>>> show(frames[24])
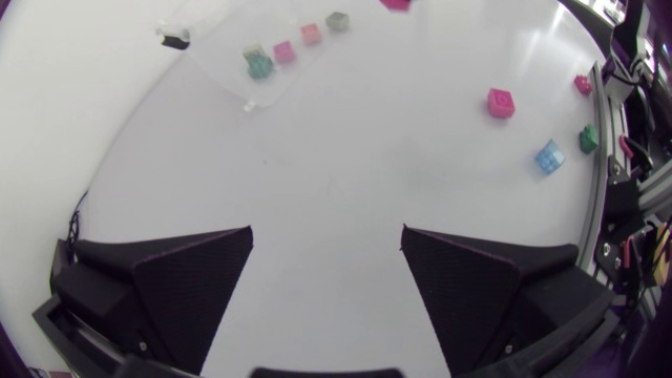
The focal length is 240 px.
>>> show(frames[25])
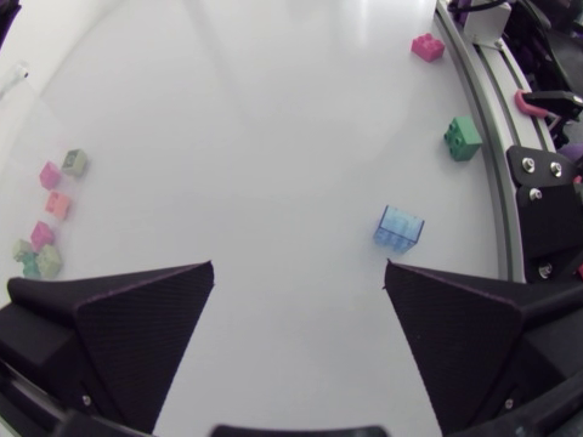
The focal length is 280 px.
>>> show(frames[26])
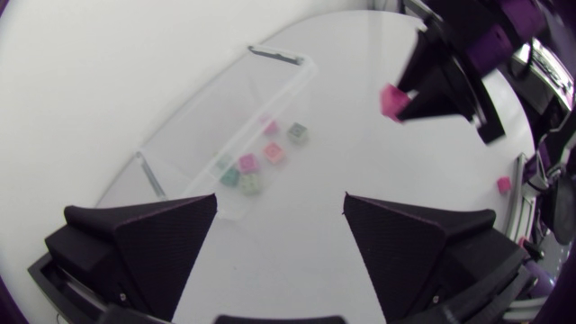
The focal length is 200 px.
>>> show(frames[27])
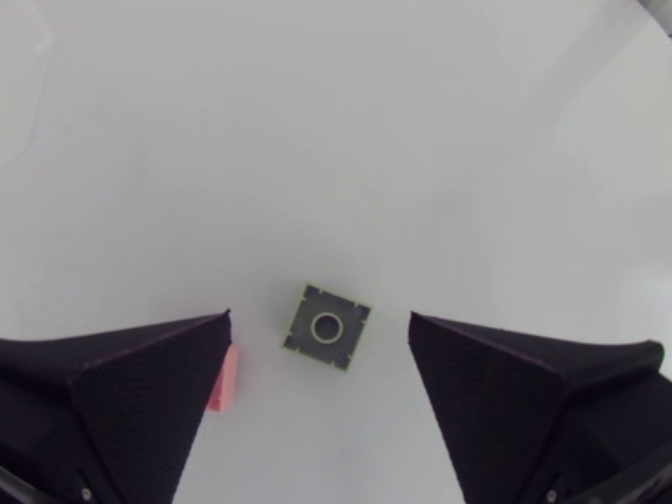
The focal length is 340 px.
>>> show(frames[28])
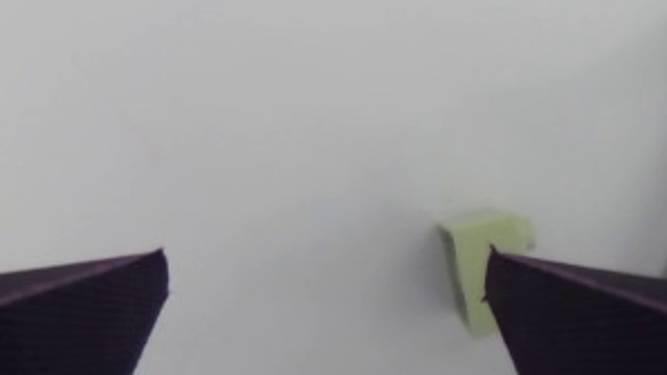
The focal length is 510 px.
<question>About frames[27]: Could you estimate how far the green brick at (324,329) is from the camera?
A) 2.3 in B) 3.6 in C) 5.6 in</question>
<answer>C</answer>
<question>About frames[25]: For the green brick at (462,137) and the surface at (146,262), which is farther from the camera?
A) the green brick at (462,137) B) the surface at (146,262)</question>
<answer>B</answer>
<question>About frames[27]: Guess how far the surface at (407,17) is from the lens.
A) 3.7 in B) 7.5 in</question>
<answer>B</answer>
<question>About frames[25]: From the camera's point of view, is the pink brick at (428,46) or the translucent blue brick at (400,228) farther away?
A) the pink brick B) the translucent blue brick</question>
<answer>A</answer>
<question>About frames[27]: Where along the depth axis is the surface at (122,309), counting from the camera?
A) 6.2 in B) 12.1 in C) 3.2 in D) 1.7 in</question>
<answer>A</answer>
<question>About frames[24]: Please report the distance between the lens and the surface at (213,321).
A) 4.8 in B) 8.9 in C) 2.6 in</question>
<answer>C</answer>
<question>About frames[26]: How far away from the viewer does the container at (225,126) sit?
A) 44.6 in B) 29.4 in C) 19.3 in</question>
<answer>C</answer>
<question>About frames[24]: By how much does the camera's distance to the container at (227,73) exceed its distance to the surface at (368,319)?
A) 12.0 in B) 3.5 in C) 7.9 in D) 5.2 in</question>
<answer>C</answer>
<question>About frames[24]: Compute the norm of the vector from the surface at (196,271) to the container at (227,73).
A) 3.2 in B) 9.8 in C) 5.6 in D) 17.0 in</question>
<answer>D</answer>
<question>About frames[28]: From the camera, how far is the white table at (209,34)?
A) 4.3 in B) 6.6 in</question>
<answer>B</answer>
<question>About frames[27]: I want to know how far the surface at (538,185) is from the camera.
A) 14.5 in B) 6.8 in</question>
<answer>B</answer>
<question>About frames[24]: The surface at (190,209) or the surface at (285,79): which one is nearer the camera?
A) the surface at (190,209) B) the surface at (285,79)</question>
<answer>A</answer>
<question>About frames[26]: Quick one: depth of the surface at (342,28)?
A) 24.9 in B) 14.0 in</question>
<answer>A</answer>
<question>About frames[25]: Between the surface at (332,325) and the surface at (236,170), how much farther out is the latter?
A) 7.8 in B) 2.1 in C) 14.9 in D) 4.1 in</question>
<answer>B</answer>
